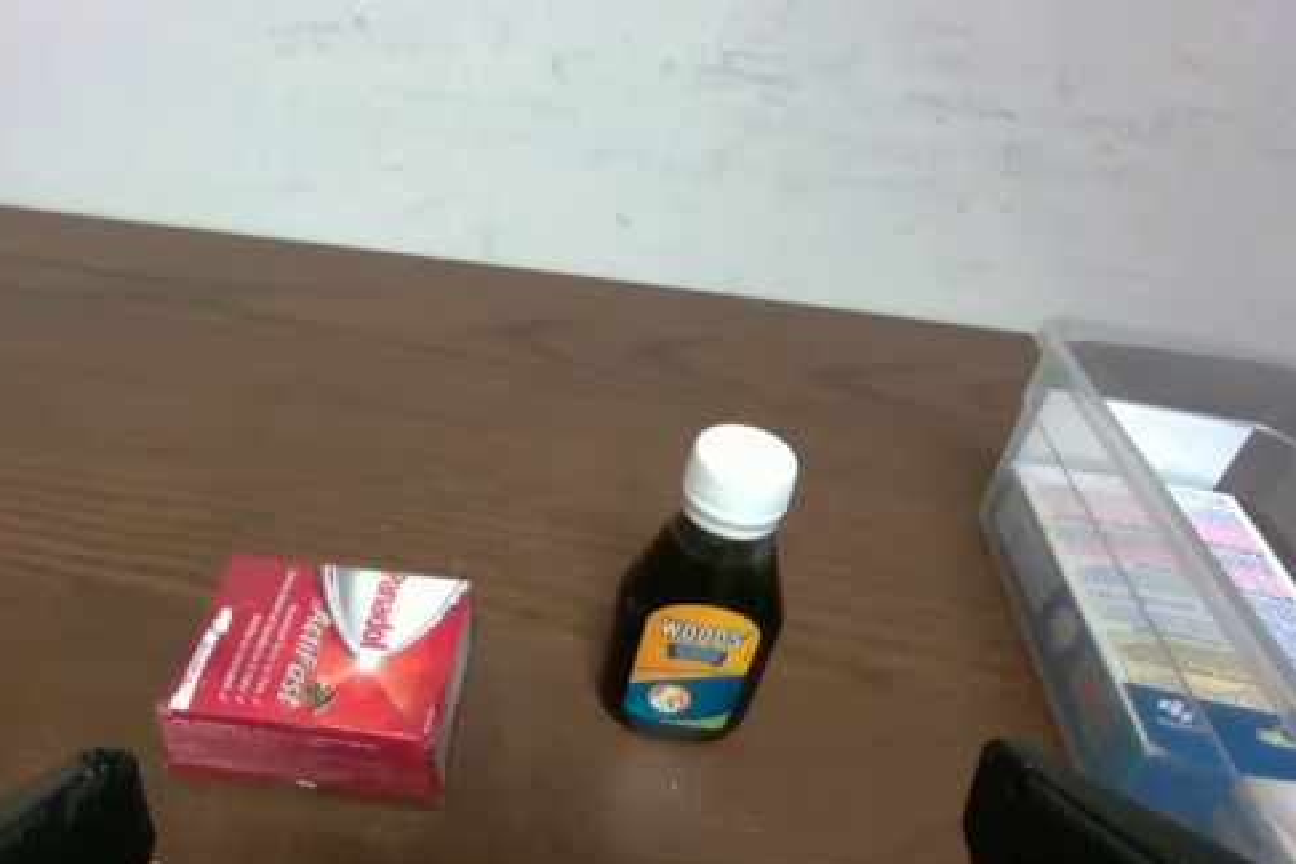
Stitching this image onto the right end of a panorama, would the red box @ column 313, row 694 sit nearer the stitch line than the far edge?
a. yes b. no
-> a
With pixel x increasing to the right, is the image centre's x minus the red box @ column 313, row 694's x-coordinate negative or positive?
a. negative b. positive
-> b
